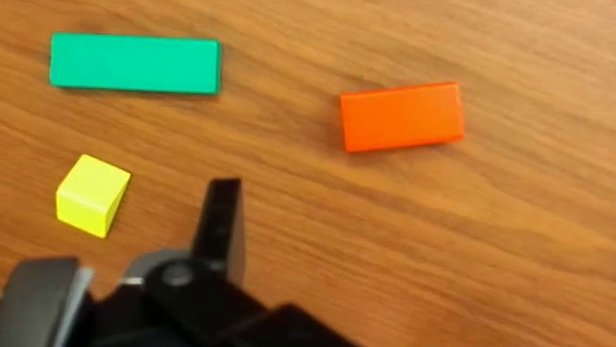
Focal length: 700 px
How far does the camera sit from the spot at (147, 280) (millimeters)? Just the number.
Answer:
113
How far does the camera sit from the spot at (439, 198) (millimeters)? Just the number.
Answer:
385
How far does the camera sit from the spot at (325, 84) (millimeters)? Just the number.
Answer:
384
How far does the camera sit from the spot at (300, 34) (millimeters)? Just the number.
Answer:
383
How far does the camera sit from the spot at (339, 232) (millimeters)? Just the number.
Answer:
390
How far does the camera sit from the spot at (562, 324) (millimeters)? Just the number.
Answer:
387
